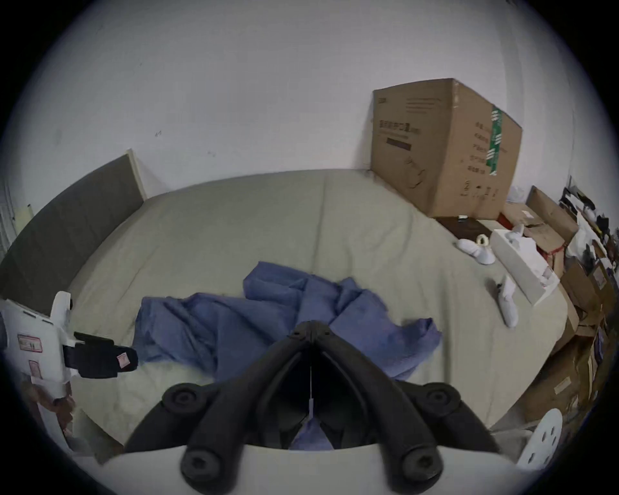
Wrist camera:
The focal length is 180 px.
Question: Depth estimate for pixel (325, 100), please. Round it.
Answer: Depth: 0.76 m.

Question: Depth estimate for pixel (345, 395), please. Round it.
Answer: Depth: 0.06 m.

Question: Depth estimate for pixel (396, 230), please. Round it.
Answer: Depth: 0.48 m.

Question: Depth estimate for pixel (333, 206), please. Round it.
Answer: Depth: 0.60 m.

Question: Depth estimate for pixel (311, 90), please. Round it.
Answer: Depth: 0.72 m.

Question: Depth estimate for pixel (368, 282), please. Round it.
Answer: Depth: 0.34 m.

